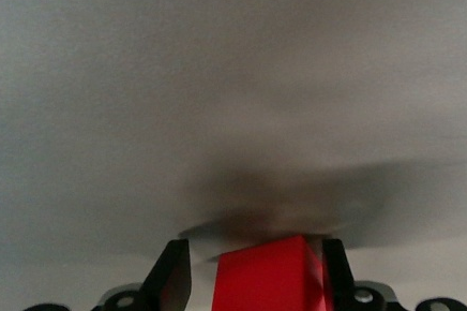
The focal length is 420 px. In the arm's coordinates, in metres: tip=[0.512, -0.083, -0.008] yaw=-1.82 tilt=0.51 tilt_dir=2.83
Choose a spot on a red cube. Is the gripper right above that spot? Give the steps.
Red cube: pixel (265, 298)
Spot straight below the gripper: (256, 258)
Error right in the picture ≈ 0.006 m
Error up in the picture ≈ 0.017 m (as if seen from straight overhead; perspective puts the point's pixel below the landing spot)
Picture right, in the arm's axes = (cos(yaw), sin(yaw)) = (cos(-1.82), sin(-1.82)) = (-0.247, -0.969)
Picture up, in the arm's axes = (-sin(yaw), cos(yaw)) = (0.969, -0.247)
Move = error right · picture right + error up · picture up = 0.006 · (-0.247, -0.969) + 0.017 · (0.969, -0.247) = (0.015, -0.010) m
Target = tip + move = (0.512, -0.083) + (0.015, -0.010) = (0.527, -0.093) m
Distance to move = √(0.015² + (-0.010)²) = 0.018 m
Lined up (within 0.02 m)? 0.018 < 0.02, so yes
